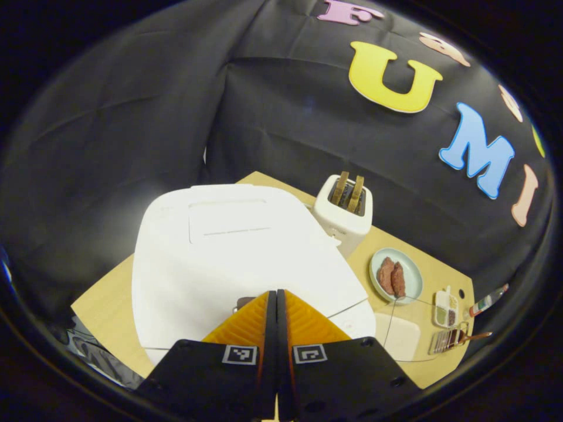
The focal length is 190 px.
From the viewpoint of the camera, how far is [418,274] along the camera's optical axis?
46.6 cm

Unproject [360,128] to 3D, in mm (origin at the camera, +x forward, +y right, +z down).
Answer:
(566, 285, -336)

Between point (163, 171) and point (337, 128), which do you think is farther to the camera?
point (163, 171)

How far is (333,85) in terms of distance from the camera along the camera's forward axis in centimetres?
50.9

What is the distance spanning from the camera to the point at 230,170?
0.89 m

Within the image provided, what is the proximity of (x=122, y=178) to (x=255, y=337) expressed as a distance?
797 mm

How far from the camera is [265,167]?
80.2 cm

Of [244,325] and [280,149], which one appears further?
[280,149]

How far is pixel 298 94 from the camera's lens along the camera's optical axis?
57.3 centimetres

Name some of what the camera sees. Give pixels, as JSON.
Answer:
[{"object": "dark button", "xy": [243, 302]}]

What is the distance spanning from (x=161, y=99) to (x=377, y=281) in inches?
39.15

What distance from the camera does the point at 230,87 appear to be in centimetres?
63.0

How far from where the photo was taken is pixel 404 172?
0.58 m

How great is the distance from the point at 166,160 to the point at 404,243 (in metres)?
1.09

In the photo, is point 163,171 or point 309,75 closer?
point 309,75

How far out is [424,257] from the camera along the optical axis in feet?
2.01

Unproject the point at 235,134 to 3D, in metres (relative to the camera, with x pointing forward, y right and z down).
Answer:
(0.762, -0.204, -0.394)

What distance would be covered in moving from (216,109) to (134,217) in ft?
2.21
